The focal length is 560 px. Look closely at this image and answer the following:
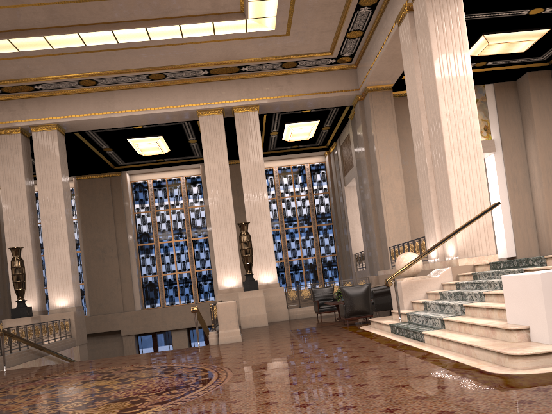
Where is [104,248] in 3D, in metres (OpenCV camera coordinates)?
(-6.88, 1.70, 22.78)

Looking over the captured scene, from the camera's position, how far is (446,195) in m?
10.5

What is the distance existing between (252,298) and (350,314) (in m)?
3.83

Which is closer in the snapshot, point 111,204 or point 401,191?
point 401,191

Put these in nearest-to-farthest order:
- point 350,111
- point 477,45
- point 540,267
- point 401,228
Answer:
1. point 540,267
2. point 477,45
3. point 401,228
4. point 350,111

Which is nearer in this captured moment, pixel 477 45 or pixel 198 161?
pixel 477 45

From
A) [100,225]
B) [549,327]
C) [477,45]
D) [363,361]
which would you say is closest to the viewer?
[549,327]

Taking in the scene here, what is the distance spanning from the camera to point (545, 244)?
644 inches

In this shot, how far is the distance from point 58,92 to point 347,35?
823cm

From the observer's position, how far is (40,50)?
14.2m

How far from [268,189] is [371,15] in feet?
36.2

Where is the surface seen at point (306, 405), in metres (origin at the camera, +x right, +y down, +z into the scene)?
(0.24, 1.59, 4.38)

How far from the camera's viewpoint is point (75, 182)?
23.2 meters

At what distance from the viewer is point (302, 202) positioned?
2411cm

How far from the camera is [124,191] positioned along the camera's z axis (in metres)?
23.2

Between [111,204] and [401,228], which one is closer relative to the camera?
[401,228]

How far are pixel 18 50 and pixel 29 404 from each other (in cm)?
1042

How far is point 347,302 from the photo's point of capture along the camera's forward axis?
37.4 feet

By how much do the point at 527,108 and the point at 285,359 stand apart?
1297cm

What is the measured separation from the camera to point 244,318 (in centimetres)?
1448

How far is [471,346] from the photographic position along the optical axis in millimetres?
5783

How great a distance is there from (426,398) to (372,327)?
6.53 metres

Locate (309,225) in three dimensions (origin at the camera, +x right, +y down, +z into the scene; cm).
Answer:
(144, 78, 2399)
